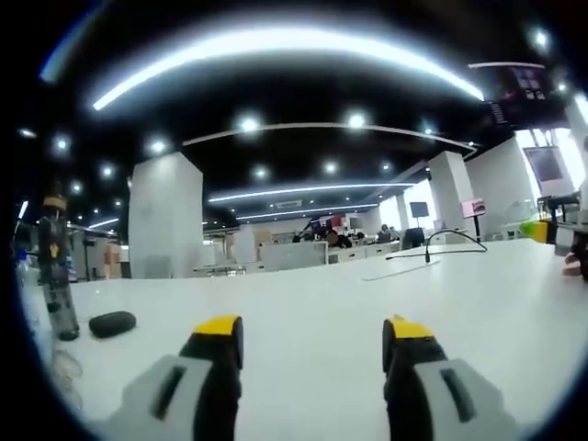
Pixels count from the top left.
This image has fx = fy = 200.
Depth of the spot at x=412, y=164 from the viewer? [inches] 182.8 in
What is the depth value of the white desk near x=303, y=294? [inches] 18.7 in
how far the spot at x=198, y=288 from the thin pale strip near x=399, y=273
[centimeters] 72.4 cm
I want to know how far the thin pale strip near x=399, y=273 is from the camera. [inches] 20.9 in
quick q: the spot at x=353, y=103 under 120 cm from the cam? No
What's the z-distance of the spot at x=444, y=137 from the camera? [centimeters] 304.5 cm
